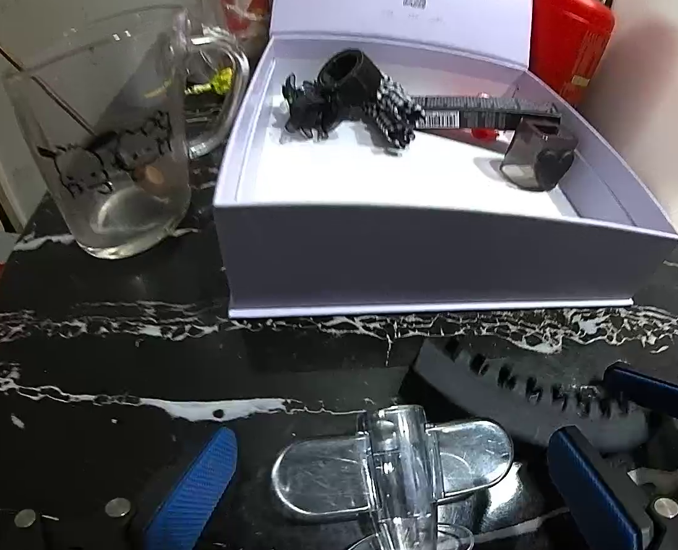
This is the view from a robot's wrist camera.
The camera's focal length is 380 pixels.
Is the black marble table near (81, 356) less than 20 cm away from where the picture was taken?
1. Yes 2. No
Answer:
1
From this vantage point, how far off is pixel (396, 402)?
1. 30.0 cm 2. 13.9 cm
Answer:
2
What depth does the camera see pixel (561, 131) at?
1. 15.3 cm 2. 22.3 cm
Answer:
2
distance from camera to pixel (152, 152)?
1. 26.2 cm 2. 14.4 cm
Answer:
2
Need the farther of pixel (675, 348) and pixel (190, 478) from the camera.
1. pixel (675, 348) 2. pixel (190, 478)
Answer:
1
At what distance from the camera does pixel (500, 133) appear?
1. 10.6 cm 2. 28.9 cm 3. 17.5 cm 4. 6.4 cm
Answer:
2
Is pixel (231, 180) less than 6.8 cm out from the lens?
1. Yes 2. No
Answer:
2
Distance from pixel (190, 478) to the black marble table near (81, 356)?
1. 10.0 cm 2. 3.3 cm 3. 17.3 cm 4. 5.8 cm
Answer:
1
